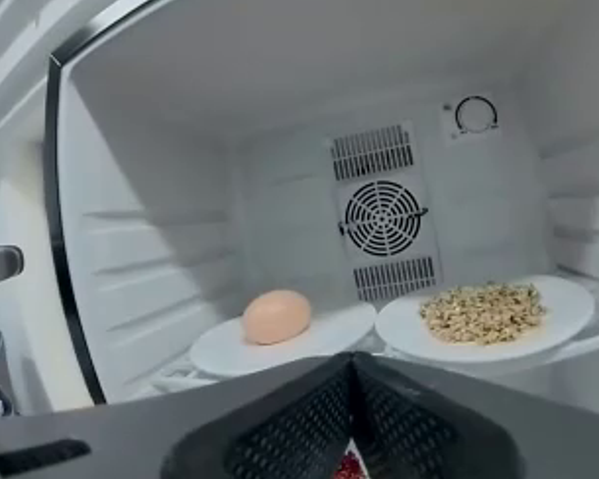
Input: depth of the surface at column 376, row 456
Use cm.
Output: 9.1 cm
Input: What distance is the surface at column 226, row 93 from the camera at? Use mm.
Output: 251 mm
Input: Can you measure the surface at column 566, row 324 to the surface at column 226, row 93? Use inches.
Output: 12.4 in
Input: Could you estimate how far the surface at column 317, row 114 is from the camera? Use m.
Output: 0.317 m
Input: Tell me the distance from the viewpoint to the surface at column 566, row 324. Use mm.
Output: 132 mm
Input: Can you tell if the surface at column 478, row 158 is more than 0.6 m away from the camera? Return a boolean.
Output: false
